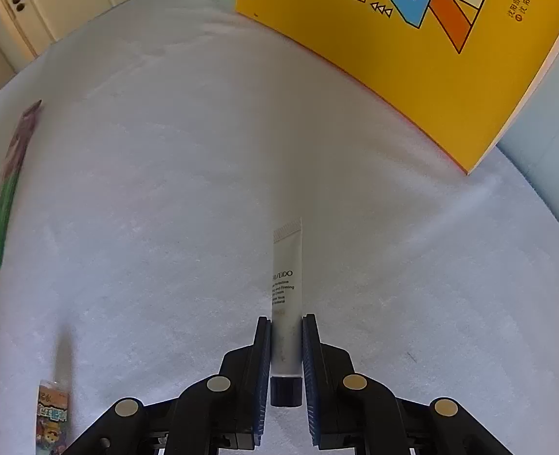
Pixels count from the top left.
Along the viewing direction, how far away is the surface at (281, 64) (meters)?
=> 0.230
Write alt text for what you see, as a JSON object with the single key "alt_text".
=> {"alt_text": "A robot gripper with black fingers around a slim white tube with a dark cap on a pale surface, with a bright yellow object nearby."}
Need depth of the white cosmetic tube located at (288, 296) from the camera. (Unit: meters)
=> 0.125
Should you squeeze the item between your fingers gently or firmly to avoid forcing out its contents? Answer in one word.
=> Gently
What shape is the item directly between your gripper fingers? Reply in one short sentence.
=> It is long and slim, with a flattened end and a short cap at the other.
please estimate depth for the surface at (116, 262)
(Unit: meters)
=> 0.160
